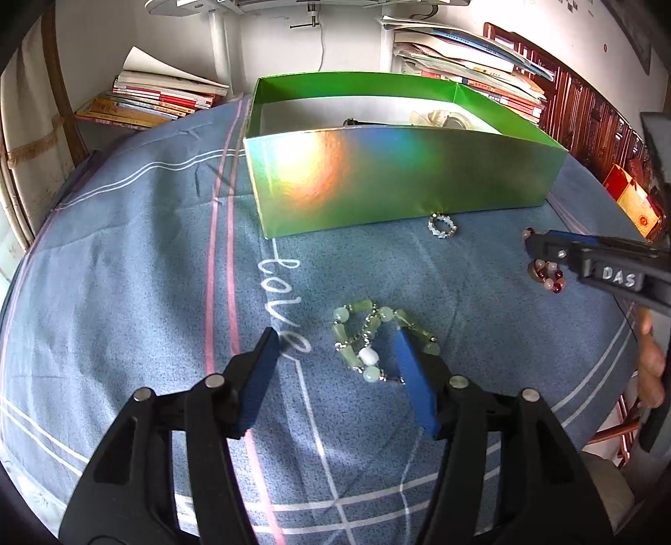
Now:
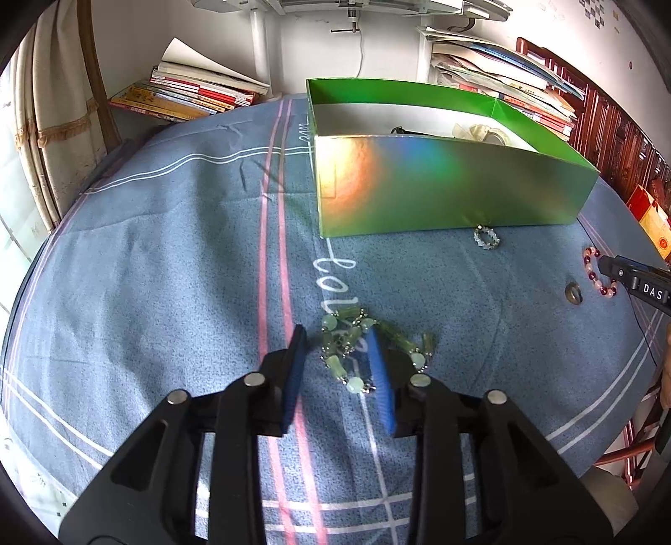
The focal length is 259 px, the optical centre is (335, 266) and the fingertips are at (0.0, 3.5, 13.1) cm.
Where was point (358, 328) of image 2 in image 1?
[300, 328]
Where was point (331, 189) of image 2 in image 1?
[268, 190]
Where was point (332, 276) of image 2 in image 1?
[276, 277]
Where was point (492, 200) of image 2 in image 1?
[450, 186]
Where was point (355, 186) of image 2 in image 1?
[296, 184]
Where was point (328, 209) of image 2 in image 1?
[267, 210]
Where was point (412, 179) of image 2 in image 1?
[361, 171]
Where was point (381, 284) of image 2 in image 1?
[325, 282]
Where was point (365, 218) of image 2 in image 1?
[308, 215]
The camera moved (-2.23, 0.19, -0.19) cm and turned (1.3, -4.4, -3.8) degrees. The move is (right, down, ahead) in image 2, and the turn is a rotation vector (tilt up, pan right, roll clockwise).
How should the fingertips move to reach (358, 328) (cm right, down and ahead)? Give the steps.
In image 1: (300, 328)
Lens distortion: small
With the camera's turn undone = (300, 328) rotated by (-1.3, 4.4, 3.8) degrees = (316, 332)
Disparity in x = 316 - 358 = -42 px
Pixels from centre = 316 - 335 = -19 px
Depth = (focal length * move right - pixels from centre * move ahead) / disparity = (259 * (-2.23) - (-19) * (-0.19)) / (-42) = (-577.57 - 3.61) / (-42) = -581.18 / (-42) = 13.8 cm
Right of the camera = (x - centre x) * depth / focal length = (358 - 335) * 13.8 / 259 = 1.2 cm
Down from the camera = (y - centre y) * depth / focal length = (328 - 266) * 13.8 / 259 = 3.3 cm
Offset = (right, down, depth) - fingertips = (1.2, 3.3, 13.8) - (0.0, 3.5, 13.1) = (1.2, -0.2, 0.7) cm
Would closing now pinch that exact spot? maybe
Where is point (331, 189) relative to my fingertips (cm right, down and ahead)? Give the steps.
In image 1: (268, 190)
Lens distortion: too large to triangulate
Estimated depth: about 14.2 cm
Right of the camera: about -0.2 cm
Down from the camera: about -4.4 cm
Offset = (right, down, depth) - fingertips = (-0.2, -4.4, 14.2) - (0.0, 3.5, 13.1) = (-0.2, -7.9, 1.1) cm
Would closing now pinch that exact spot? no
